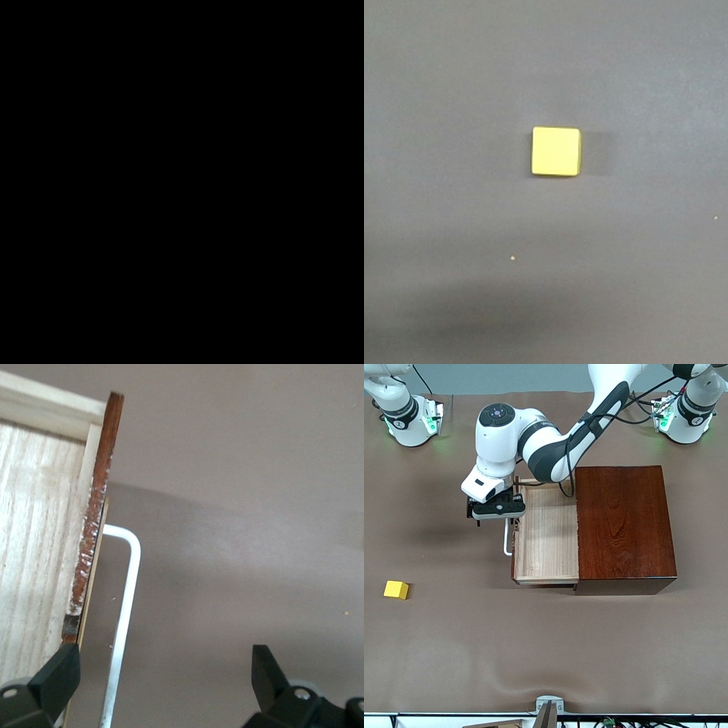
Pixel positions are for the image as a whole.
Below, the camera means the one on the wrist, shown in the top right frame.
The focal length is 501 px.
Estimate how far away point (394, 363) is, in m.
0.622
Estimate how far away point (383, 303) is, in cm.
61.2
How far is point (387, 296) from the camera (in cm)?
61.0
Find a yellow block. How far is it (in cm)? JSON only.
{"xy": [556, 153], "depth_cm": 52.9}
